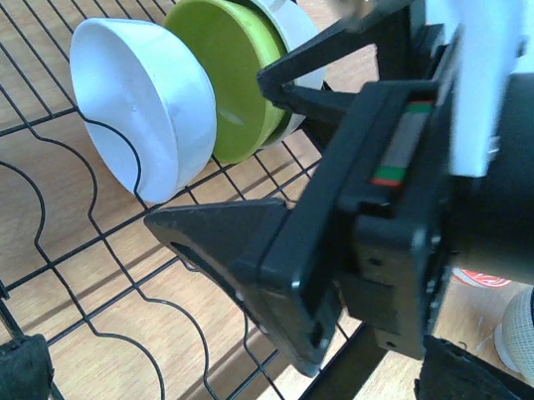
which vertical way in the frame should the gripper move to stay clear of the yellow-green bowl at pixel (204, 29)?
Down.
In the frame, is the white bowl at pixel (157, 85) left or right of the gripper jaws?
Left.
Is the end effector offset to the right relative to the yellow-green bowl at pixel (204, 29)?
Yes.
